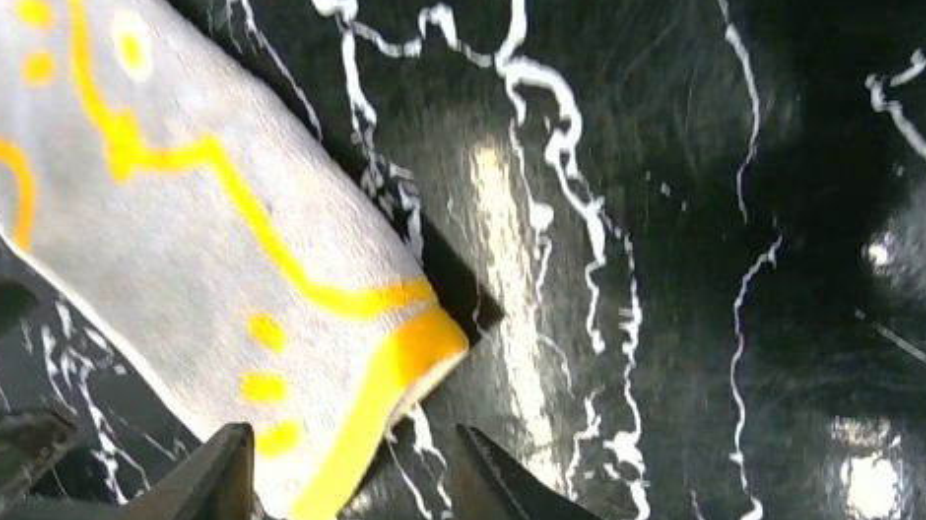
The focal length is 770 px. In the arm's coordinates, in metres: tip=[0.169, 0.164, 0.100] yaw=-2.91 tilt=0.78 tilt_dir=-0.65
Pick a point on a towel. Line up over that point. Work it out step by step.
Towel: at (142, 170)
Spot straight below the gripper: (522, 331)
Offset right in the picture ≈ -0.136 m
Offset up in the picture ≈ 0.042 m
Picture right, in the arm's axes = (cos(yaw), sin(yaw)) = (cos(-2.91), sin(-2.91)) = (-0.973, -0.230)
Picture up, in the arm's axes = (-sin(yaw), cos(yaw)) = (0.230, -0.973)
Move = offset right · picture right + offset up · picture up = -0.136 · (-0.973, -0.230) + 0.042 · (0.230, -0.973) = (0.142, -0.010) m
Goal = tip + move = (0.169, 0.164) + (0.142, -0.010) = (0.311, 0.154) m
Distance to move = √(0.142² + (-0.010)²) = 0.142 m
Lined up before moving (within 0.02 m)? 0.142 ≥ 0.02, so no
